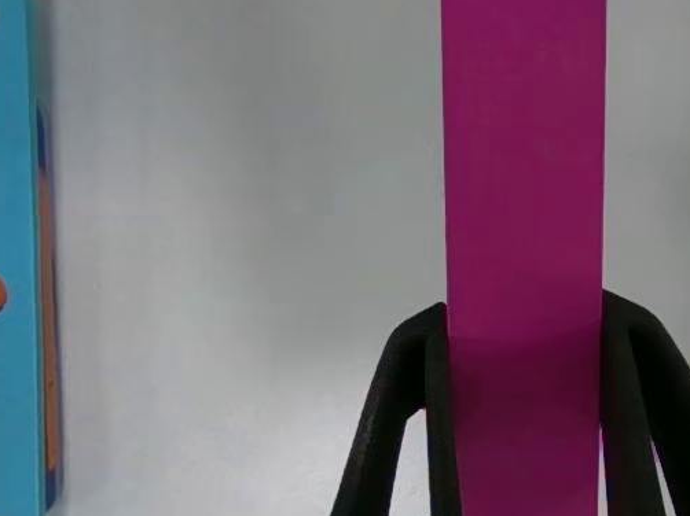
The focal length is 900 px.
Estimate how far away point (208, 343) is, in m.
0.185
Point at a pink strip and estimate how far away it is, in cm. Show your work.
Pixel: (522, 70)
Edge pixels: (448, 288), (601, 288)
Size in the image = 601 - 448 = 153 px
True size ≈ 2.0 cm
Distance = focal length × true size / size in the image = 900 × 2.0 / 153 = 11.8 cm
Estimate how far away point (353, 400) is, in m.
0.190
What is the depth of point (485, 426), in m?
0.125
